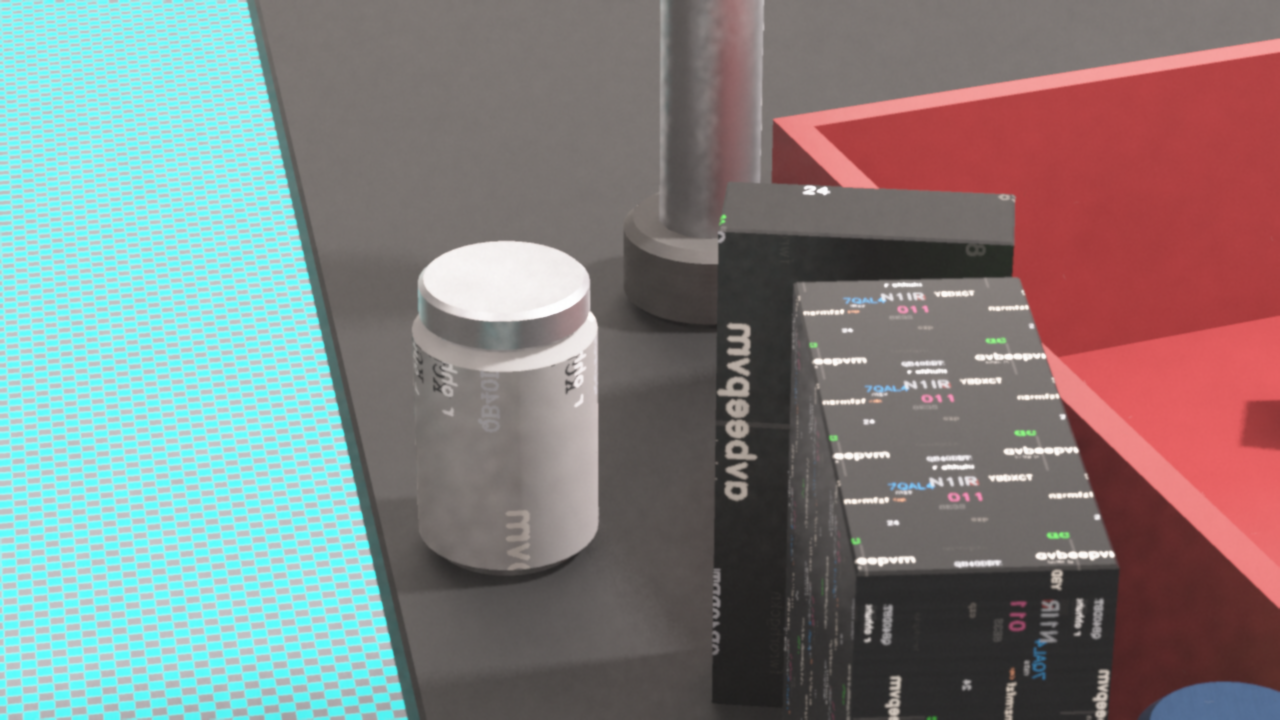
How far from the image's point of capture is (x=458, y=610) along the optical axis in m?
1.181

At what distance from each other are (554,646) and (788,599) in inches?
8.12

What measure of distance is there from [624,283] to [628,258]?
1.6 cm

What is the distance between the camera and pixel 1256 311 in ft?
4.488

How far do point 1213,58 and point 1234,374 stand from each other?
12.4cm

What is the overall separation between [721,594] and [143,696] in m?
1.594

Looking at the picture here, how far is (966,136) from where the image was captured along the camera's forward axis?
1279 mm

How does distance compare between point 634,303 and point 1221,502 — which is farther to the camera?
point 634,303

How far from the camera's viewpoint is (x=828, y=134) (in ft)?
4.120

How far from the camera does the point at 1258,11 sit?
5.473 feet

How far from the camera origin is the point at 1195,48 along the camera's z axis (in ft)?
5.337

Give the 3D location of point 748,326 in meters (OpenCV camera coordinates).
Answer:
(0.034, -0.010, 1.062)

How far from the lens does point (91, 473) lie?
9.660ft

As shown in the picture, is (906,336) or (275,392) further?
(275,392)

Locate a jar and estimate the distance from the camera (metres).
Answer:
[506, 407], 1.163 metres

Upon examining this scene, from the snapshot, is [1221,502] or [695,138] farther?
[695,138]

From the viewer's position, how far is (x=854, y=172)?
47.88 inches

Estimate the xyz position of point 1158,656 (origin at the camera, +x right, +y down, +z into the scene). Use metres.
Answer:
(0.158, 0.090, 1.035)
